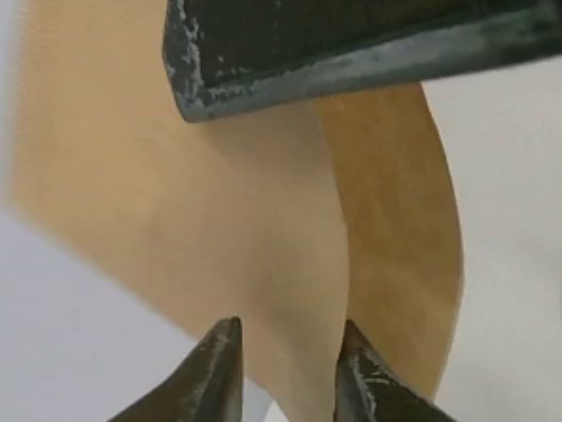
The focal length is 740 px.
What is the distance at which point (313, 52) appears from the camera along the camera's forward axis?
87mm

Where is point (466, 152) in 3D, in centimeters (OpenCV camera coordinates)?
(16.1, -5.1, 64.2)

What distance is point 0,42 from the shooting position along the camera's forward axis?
0.599 metres

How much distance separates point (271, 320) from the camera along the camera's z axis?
141 mm

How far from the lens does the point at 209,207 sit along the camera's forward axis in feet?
0.460

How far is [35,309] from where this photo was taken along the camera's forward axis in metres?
0.672

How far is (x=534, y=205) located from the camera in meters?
0.561

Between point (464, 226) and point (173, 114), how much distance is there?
514 millimetres

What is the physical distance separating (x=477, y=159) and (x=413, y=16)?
578 millimetres

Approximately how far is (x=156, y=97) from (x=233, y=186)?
0.021 meters

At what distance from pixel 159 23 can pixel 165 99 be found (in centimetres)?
1.3

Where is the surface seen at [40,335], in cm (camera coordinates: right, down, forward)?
(-22.2, 11.6, 68.0)

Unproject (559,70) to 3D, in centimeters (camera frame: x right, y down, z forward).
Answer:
(22.0, -11.0, 58.4)

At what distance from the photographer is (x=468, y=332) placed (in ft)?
1.895

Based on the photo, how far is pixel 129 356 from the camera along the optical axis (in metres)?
0.723

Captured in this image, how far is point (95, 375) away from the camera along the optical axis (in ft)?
2.343
